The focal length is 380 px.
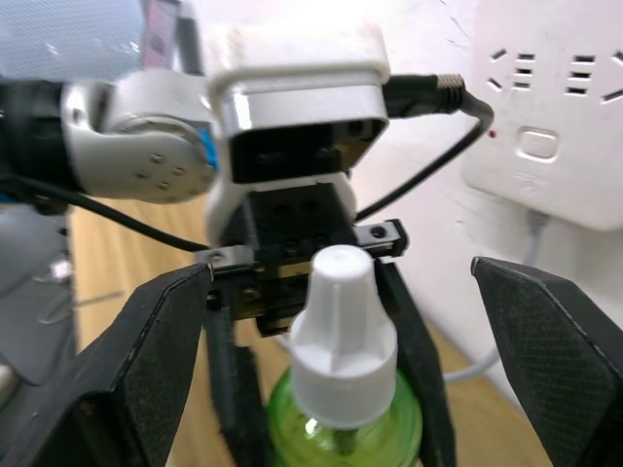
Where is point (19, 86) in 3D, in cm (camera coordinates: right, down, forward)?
(-13.8, -7.1, 17.7)

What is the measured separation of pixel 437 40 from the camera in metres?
0.272

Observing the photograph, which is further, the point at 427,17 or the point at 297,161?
the point at 427,17

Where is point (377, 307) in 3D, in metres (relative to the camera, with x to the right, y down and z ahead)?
(0.016, 0.018, 0.094)

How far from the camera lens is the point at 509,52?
0.194 metres

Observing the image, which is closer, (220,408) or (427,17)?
(220,408)

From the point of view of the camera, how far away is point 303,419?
104 mm

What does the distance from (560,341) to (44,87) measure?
0.227m

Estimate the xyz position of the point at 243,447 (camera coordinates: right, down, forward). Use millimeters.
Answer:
(-18, 56, 101)

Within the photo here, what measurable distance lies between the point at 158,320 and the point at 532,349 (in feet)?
0.244

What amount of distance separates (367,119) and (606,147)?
14.5 cm

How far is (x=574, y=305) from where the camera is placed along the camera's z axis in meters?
0.072

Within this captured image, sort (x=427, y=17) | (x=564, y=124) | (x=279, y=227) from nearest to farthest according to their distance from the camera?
(x=279, y=227)
(x=564, y=124)
(x=427, y=17)

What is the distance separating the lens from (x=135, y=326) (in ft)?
0.222

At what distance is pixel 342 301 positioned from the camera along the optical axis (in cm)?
8.7

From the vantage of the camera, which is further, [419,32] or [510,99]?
[419,32]

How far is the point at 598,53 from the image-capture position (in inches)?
6.49

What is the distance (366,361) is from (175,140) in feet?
0.461

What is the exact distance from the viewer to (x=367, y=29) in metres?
0.099

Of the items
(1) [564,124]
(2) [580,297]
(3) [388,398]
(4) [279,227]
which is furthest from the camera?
(1) [564,124]

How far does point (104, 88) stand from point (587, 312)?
0.214 m

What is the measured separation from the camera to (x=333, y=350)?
9.2 cm

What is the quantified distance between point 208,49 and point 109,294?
0.389 metres
